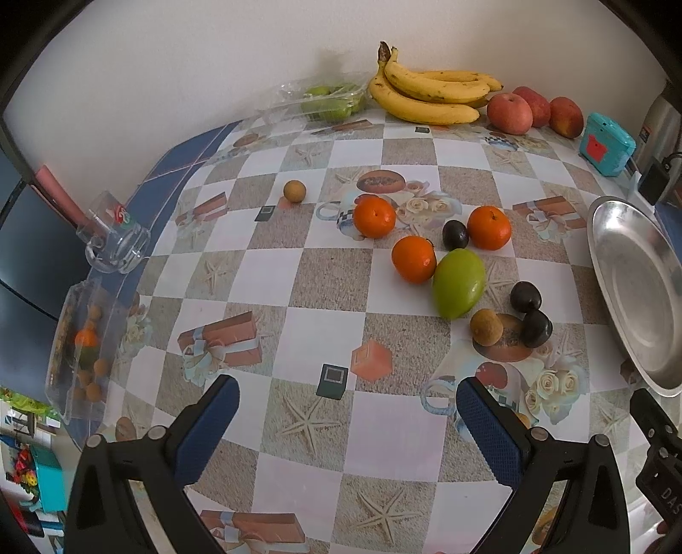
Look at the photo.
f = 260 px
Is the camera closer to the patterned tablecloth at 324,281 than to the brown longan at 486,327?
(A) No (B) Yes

A

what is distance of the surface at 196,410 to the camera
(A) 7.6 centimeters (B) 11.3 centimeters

A

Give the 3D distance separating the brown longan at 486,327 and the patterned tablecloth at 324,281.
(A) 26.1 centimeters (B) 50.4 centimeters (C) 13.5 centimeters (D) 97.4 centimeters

C

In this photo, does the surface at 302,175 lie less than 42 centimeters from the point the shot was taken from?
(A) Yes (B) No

A

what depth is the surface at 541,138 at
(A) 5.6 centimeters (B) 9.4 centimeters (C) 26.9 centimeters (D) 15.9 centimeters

C

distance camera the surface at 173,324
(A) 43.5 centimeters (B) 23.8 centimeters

B

